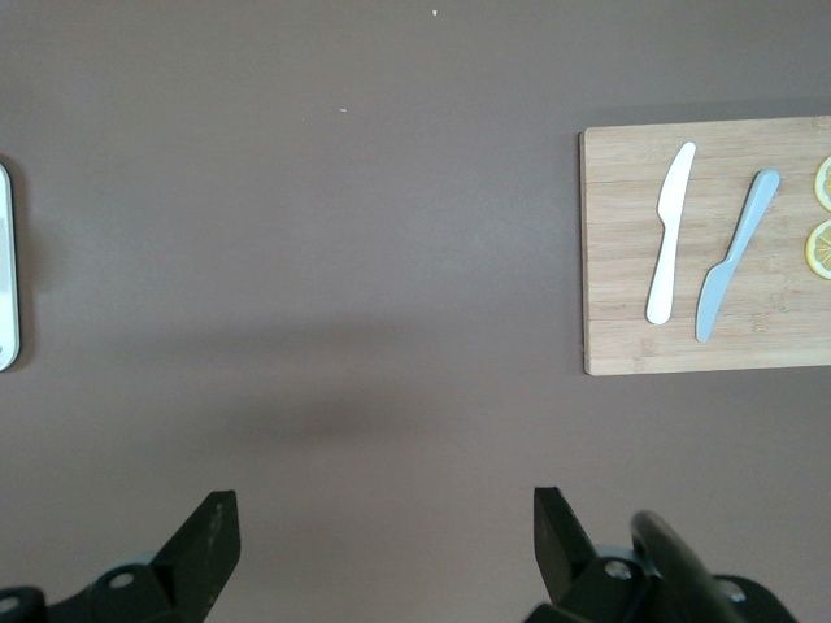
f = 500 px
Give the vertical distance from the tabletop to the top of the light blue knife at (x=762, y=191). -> 0.015 meters
